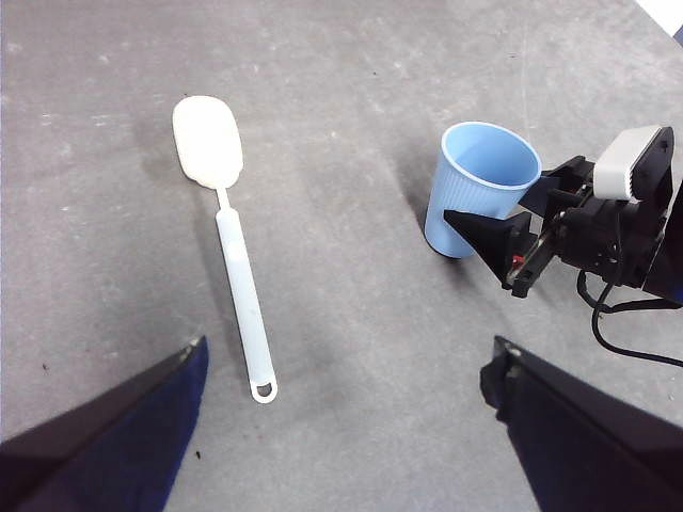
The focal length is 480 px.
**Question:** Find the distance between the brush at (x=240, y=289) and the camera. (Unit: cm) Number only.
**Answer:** 38.9

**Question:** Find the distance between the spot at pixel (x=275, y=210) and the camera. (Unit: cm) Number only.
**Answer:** 45.9

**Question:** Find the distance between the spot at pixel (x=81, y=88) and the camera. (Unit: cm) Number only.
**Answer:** 47.5

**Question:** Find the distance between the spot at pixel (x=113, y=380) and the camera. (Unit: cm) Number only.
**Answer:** 34.6

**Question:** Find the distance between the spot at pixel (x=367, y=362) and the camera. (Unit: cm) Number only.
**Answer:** 40.1

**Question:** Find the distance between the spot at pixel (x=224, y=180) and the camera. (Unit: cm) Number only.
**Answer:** 43.2

